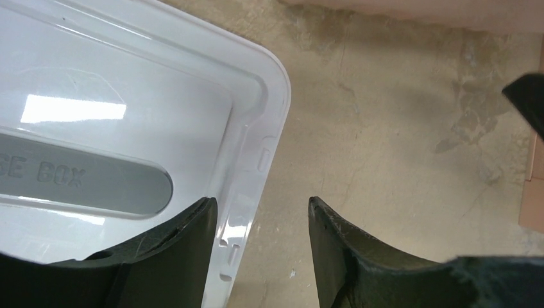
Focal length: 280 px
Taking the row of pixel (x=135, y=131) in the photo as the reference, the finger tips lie below it.
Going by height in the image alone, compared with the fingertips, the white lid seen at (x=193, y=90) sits higher.
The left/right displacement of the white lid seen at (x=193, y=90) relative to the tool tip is 4.5 centimeters to the left.
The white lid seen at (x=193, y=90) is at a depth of 17.6 centimeters.
